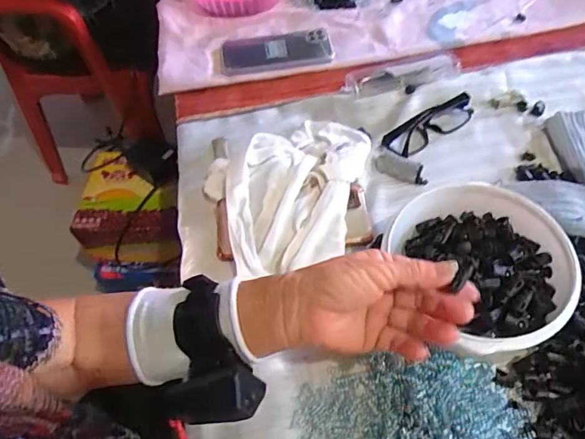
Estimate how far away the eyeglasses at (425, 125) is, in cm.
58.8
